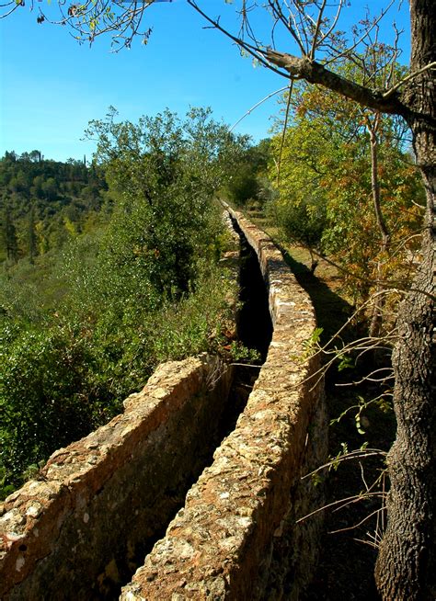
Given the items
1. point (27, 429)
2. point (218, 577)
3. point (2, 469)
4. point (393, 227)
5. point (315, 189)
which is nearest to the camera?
point (218, 577)

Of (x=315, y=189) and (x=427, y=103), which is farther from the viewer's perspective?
(x=315, y=189)

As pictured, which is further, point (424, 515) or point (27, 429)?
point (27, 429)

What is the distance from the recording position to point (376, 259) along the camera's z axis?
6945 mm

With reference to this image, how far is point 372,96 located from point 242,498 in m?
2.98

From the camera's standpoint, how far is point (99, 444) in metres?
3.84

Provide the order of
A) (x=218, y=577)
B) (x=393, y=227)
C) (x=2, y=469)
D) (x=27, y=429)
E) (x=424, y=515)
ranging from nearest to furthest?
1. (x=218, y=577)
2. (x=424, y=515)
3. (x=2, y=469)
4. (x=27, y=429)
5. (x=393, y=227)

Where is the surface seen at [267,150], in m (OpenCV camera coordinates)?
(5.69, -17.39, 48.22)

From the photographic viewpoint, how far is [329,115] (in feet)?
35.9

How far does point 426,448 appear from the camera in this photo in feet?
10.9

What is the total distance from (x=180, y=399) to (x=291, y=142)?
13.2 meters

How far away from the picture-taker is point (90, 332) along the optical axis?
6.82 meters

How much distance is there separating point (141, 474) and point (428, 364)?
2.87 meters

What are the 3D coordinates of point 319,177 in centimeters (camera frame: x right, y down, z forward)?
(358, -432, 1468)

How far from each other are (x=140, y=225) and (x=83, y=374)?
5634 millimetres

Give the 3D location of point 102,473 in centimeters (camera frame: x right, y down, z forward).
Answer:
(-101, 151, 364)

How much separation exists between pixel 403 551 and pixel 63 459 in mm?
3064

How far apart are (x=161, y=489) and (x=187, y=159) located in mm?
10051

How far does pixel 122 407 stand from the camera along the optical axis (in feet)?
17.7

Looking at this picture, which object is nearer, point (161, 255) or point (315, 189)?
point (161, 255)

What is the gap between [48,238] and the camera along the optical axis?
64.3 m

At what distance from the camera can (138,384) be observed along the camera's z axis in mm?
5668

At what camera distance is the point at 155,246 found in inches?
413
